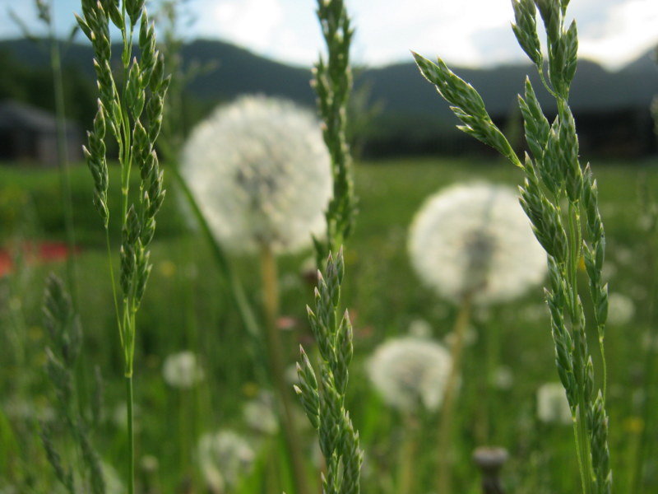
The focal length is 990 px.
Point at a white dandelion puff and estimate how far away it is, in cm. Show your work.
Pixel: (260, 173)
Endpoints: (230, 104), (293, 250)
Size in the image = √((293 - 230)² + (250 - 104)²) = 159 px
Physical size ≈ 4.9 cm
Distance from the camera = focal length · physical size / size in the image = 990 · 4.9 / 159 = 30.5 cm
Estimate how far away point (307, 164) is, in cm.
30.8
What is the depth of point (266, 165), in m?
0.303
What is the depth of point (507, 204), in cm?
35.4
